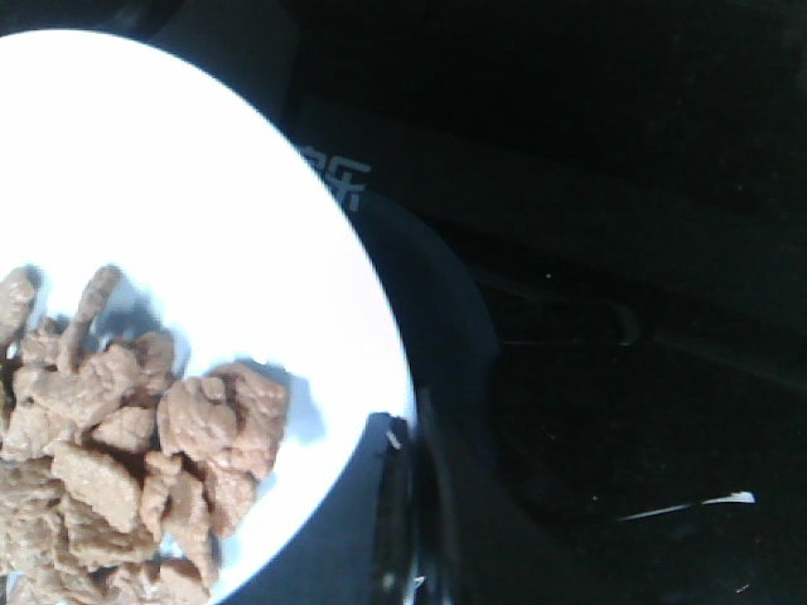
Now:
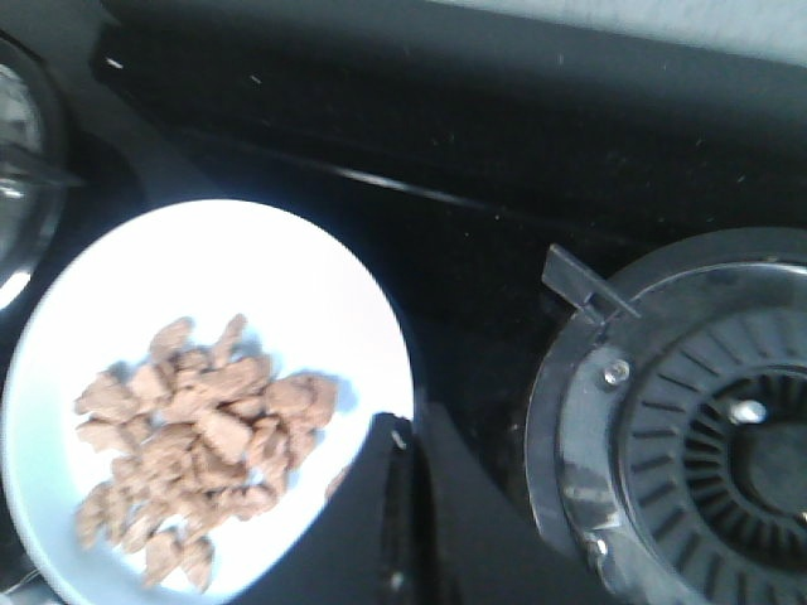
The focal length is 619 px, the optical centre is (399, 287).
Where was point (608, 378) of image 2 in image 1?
out of view
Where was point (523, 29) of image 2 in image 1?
out of view
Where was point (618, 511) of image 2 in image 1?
out of view
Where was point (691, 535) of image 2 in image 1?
out of view
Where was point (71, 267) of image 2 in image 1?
out of view
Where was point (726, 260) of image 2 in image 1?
out of view
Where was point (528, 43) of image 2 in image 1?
out of view
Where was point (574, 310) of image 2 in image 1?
out of view
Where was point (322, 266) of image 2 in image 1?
out of view
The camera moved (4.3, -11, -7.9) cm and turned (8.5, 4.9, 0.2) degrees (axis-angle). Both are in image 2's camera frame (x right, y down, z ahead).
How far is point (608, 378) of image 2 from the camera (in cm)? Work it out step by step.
In image 1: out of view, so can't triangulate
Depth by eye ≈ 24.6 cm
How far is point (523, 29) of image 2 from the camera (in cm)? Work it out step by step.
In image 1: out of view, so can't triangulate
Depth by eye ≈ 29.7 cm
